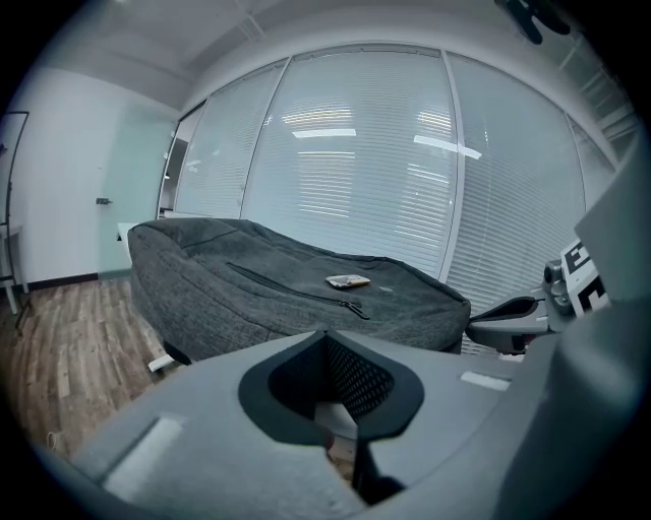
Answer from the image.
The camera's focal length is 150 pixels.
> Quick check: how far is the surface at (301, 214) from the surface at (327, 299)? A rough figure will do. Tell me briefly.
Somewhere around 25 inches.
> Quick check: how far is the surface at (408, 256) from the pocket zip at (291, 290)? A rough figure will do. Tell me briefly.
Somewhere around 23 inches.
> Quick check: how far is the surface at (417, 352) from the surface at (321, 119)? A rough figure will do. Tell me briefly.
Somewhere around 40 inches.
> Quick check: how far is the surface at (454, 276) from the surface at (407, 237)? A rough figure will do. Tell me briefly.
Somewhere around 11 inches.
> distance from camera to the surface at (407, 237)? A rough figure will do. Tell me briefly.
I'd say 24 inches.
